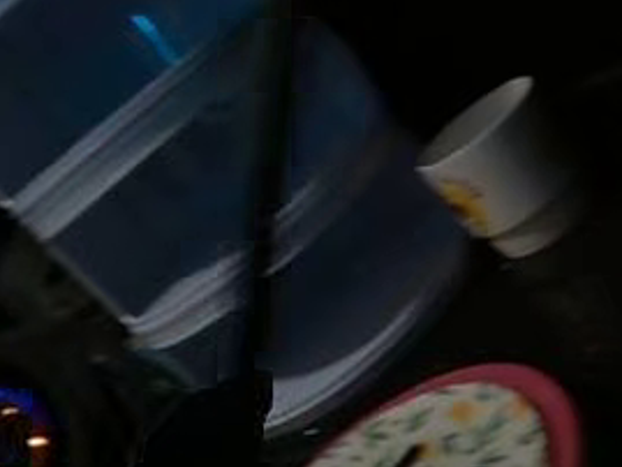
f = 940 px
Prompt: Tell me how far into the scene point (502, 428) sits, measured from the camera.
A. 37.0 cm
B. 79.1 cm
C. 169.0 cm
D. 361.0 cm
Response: A.

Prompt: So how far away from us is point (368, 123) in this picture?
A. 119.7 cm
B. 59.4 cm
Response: B.

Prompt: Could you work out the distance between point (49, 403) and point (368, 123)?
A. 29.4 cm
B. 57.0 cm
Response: A.

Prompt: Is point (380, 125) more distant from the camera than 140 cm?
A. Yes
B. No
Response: B.

